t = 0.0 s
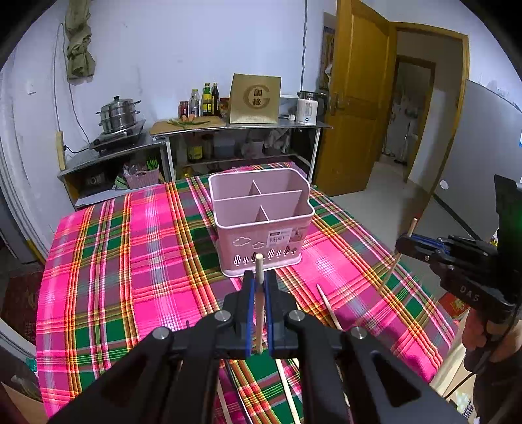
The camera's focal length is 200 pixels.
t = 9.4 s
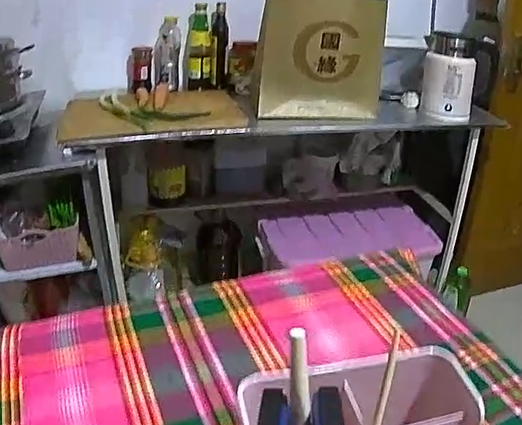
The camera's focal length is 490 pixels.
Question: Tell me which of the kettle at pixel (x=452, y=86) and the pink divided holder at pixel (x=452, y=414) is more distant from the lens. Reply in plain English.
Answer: That's the kettle.

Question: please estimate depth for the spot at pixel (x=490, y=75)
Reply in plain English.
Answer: That's 48.5 inches.

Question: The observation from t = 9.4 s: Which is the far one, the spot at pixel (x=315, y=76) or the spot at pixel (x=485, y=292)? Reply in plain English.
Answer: My answer is the spot at pixel (x=485, y=292).

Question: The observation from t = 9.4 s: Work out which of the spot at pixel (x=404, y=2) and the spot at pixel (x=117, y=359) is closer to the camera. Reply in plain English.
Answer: The spot at pixel (x=117, y=359) is nearer.

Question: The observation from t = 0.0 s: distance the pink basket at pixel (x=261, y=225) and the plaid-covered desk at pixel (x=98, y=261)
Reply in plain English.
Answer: About 13.6 inches.

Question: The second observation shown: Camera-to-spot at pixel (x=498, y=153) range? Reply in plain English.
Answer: The depth is 56.2 inches.

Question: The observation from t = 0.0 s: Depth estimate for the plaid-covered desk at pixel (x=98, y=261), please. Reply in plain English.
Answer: The plaid-covered desk at pixel (x=98, y=261) sits about 12.3 inches away.

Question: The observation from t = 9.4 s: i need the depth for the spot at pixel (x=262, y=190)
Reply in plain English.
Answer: Roughly 61.0 inches from the viewpoint.

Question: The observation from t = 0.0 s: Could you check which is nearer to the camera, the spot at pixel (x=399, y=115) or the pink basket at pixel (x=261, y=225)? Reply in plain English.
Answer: The nearer one is the pink basket at pixel (x=261, y=225).

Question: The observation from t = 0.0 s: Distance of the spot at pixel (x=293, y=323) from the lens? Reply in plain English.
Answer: Roughly 2.9 inches from the viewpoint.

